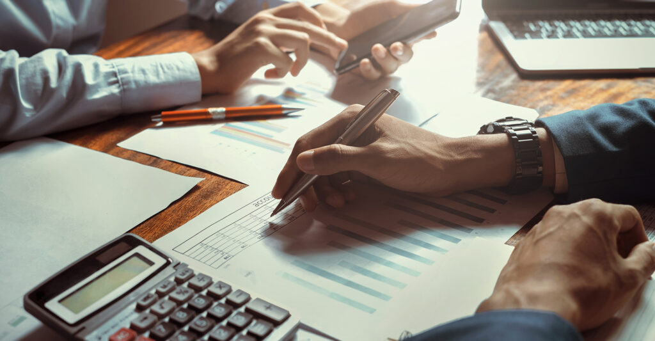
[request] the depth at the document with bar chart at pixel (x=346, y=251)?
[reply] 18.9 in from the camera.
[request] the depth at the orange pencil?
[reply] 25.4 in from the camera.
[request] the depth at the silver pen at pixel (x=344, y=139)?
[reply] 20.8 in from the camera.
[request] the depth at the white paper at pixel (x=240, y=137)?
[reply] 24.2 in from the camera.
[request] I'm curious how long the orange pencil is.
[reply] About 5.2 in.
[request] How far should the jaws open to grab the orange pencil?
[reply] About 0.4 in across.
